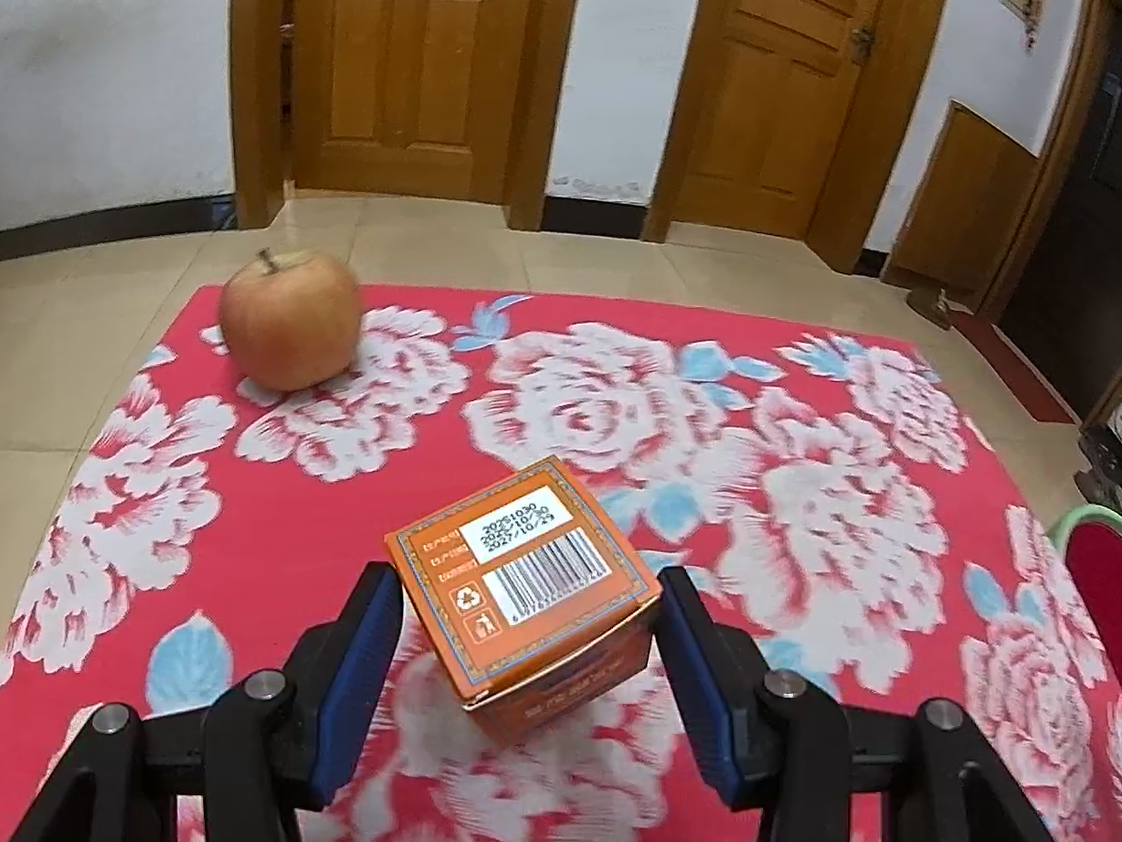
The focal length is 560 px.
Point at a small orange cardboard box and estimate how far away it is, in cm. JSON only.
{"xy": [532, 595], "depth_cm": 10.6}
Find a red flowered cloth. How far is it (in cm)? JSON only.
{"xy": [841, 517], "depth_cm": 24.2}
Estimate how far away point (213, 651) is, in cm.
15.7
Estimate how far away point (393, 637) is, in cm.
10.9
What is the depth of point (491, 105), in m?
1.617
